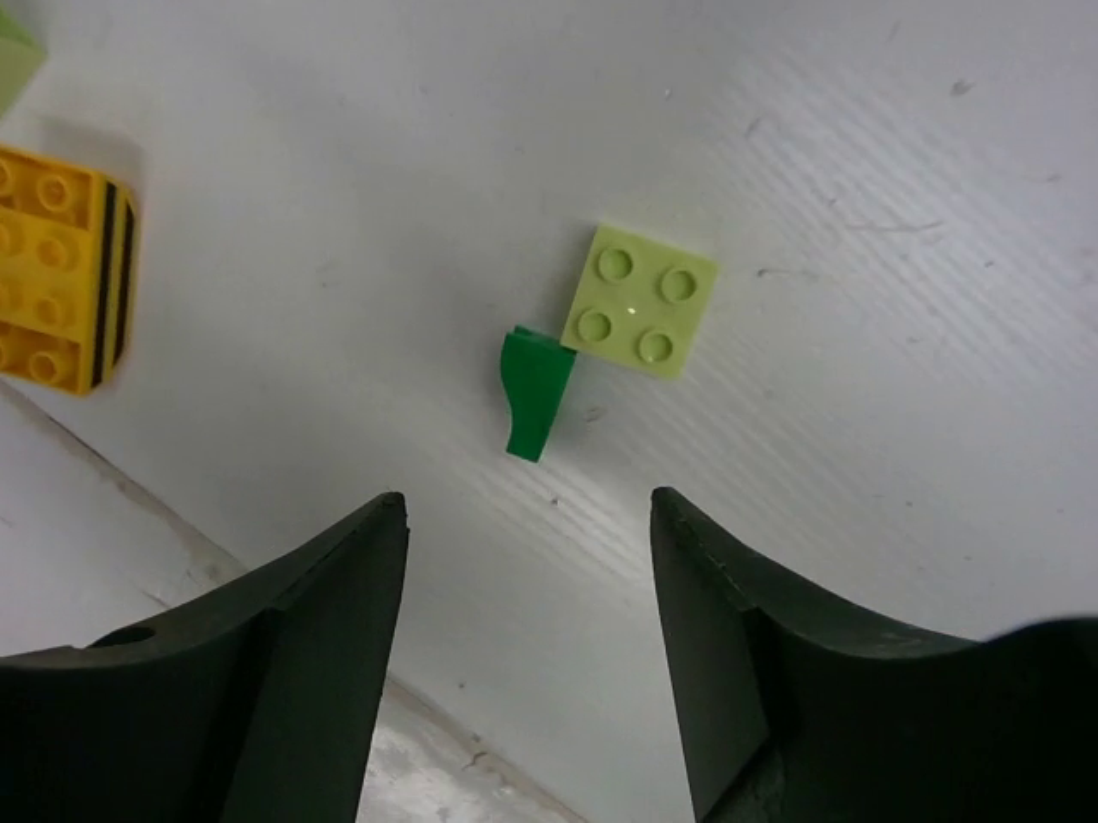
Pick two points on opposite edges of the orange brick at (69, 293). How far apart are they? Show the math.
Real size ≈ 6.3 cm
Edges: (69, 163), (69, 393)
Apparent size = 393 - 163 = 230 px
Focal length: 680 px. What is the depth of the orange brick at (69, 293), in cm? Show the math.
Distance = focal length · real size / apparent size = 680 · 6.3 / 230 = 18.6 cm
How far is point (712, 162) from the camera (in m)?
0.175
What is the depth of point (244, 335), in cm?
20.0
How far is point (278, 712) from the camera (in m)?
0.080
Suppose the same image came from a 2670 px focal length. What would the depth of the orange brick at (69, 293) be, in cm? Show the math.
Distance = focal length · real size / apparent size = 2670 · 6.3 / 230 = 73.1 cm
